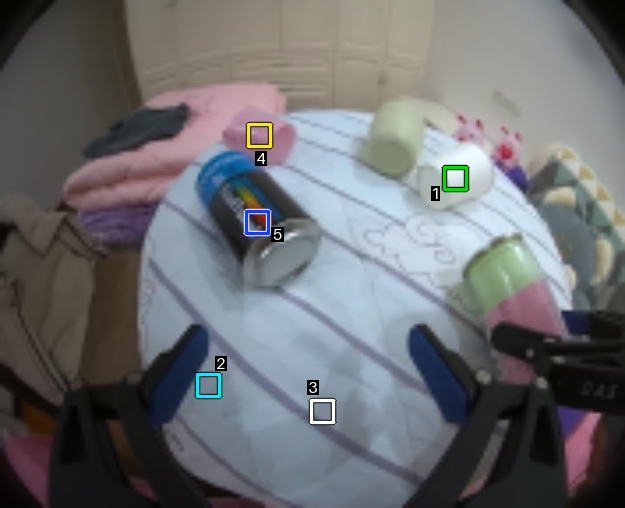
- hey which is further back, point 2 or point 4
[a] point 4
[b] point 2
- a
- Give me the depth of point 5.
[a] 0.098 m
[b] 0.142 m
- b
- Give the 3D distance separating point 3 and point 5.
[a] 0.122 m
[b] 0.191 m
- a
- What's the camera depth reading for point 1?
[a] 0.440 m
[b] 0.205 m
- b
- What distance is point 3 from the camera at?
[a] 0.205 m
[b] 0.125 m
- b
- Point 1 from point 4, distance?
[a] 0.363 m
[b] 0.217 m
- b
